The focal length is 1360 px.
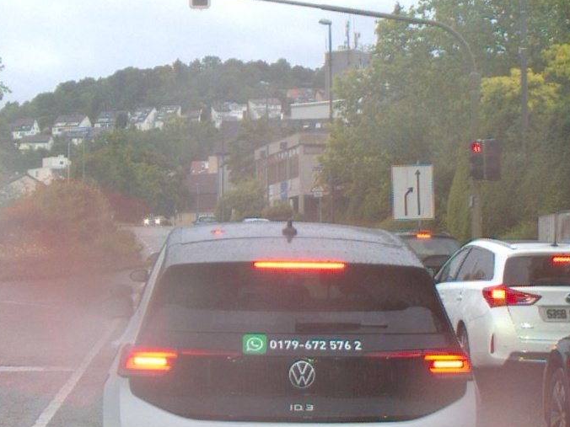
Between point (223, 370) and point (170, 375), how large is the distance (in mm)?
250

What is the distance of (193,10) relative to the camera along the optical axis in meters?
29.2

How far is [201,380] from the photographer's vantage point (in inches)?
229

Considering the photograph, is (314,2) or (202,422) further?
(314,2)

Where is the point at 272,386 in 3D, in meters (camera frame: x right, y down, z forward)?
(-0.05, 0.70, 5.72)

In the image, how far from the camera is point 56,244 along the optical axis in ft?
124

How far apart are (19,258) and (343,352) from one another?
3108 centimetres

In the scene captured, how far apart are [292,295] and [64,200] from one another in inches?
1420

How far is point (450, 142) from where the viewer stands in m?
44.2

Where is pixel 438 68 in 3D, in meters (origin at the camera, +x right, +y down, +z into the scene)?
(6.08, -5.49, 54.59)

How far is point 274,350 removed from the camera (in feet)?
19.0

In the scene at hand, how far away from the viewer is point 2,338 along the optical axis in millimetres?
18566

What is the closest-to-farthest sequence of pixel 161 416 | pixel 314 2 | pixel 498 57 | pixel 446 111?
pixel 161 416, pixel 314 2, pixel 446 111, pixel 498 57

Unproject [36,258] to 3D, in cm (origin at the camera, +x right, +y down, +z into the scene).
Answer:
(-660, 113, 3599)

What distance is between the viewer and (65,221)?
3793cm

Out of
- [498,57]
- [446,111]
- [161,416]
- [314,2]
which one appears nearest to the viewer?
[161,416]

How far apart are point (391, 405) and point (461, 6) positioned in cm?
5601

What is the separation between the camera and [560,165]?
2998cm

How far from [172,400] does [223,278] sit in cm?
54

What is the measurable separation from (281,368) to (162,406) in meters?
0.54

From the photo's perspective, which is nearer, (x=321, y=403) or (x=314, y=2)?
(x=321, y=403)

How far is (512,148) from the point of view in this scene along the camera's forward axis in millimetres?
33257

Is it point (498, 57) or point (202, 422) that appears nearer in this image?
point (202, 422)
